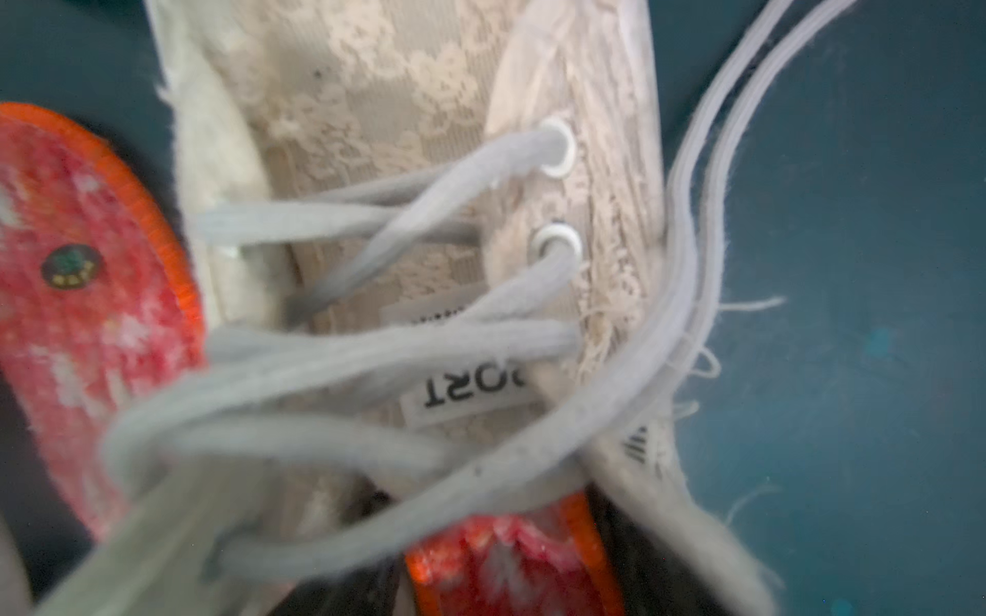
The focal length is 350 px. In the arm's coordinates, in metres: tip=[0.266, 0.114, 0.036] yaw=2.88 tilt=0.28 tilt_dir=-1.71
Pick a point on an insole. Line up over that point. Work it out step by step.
Insole: pixel (507, 564)
Spot straight below the gripper: (500, 500)
Gap right in the picture ≈ 0.003 m
Gap up in the picture ≈ -0.002 m
Picture right, in the arm's axes = (cos(yaw), sin(yaw)) = (cos(2.88), sin(2.88)) = (-0.966, 0.259)
Picture up, in the arm's axes = (-sin(yaw), cos(yaw)) = (-0.259, -0.966)
Move = gap right · picture right + gap up · picture up = 0.003 · (-0.966, 0.259) + (-0.002) · (-0.259, -0.966) = (-0.002, 0.003) m
New position = tip + move = (0.266, 0.114) + (-0.002, 0.003) = (0.264, 0.117) m
Distance to move = √((-0.002)² + 0.003²) = 0.004 m
Lined up to begin with (within 0.02 m)? 0.004 < 0.02, so yes
